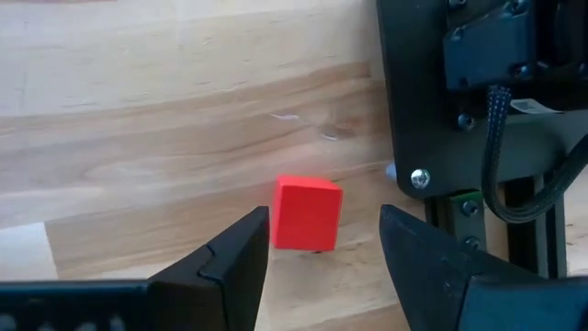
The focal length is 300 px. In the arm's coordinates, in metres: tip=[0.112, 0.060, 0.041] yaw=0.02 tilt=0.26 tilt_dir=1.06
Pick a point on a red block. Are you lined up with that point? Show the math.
Red block: pixel (309, 197)
Spot straight below the gripper: (310, 195)
Gap right in the picture ≈ -0.001 m
Gap up in the picture ≈ -0.001 m
Picture right, in the arm's axes = (cos(yaw), sin(yaw)) = (cos(0.02), sin(0.02)) = (1.000, 0.020)
Picture up, in the arm's axes = (-sin(yaw), cos(yaw)) = (-0.020, 1.000)
Move = gap right × picture right + gap up × picture up = -0.001 × (1.000, 0.020) + (-0.001) × (-0.020, 1.000) = (-0.001, -0.001) m
Goal = tip + move = (0.112, 0.060) + (-0.001, -0.001) = (0.111, 0.059) m
Length of the move = √((-0.001)² + (-0.001)²) = 0.001 m
Lined up (within 0.02 m)? 0.001 < 0.02, so yes
